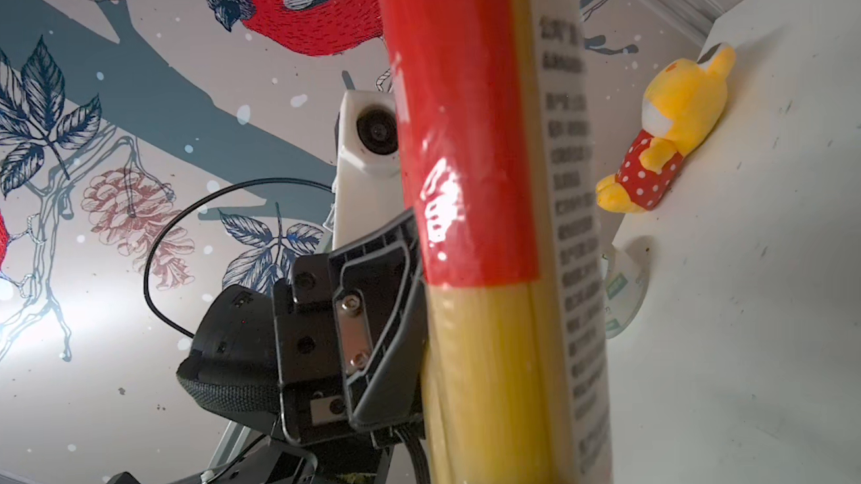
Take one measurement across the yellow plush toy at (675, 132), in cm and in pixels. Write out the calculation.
Real size ≈ 7.5 cm
Endpoints: (642, 115), (699, 144)
Apparent size = √((699 − 642)² + (144 − 115)²) = 64 px
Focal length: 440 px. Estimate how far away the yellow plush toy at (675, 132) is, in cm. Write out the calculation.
Depth = focal length × real size / apparent size = 440 × 7.5 / 64 = 51.6 cm
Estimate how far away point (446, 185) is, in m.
0.085
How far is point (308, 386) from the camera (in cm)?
17.9
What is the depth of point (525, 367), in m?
0.083
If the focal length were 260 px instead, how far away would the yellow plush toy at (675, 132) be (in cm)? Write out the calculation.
Depth = focal length × real size / apparent size = 260 × 7.5 / 64 = 30.5 cm
